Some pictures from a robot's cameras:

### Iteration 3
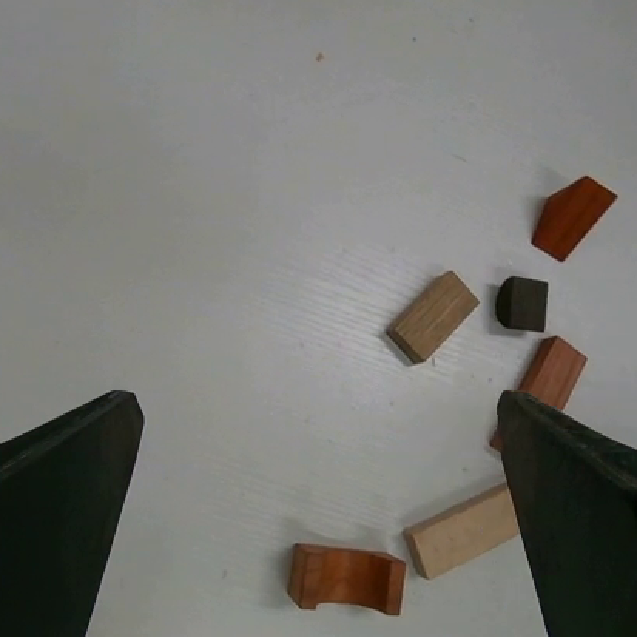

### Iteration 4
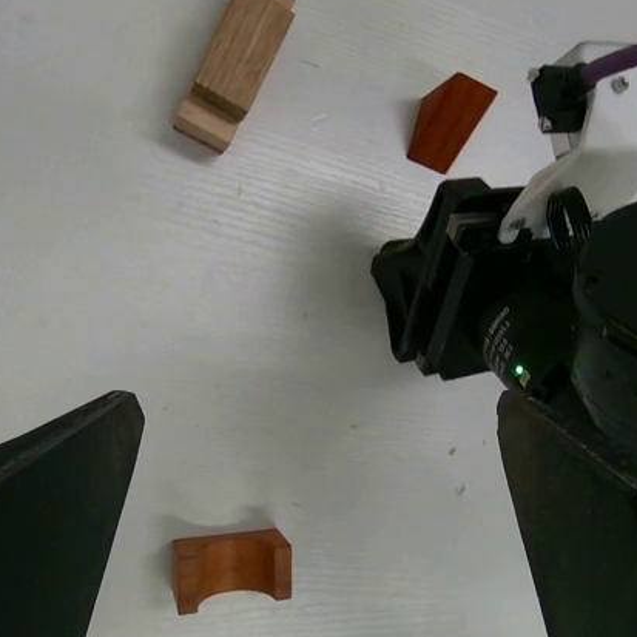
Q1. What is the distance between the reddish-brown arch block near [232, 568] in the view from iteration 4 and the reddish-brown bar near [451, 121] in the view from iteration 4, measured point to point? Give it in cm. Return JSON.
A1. {"result_cm": 28.5}

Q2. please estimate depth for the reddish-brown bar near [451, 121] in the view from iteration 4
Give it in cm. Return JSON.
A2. {"result_cm": 36.1}

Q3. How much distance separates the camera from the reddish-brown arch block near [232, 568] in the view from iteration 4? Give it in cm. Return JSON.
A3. {"result_cm": 32.4}

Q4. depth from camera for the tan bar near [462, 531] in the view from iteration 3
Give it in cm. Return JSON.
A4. {"result_cm": 37.2}

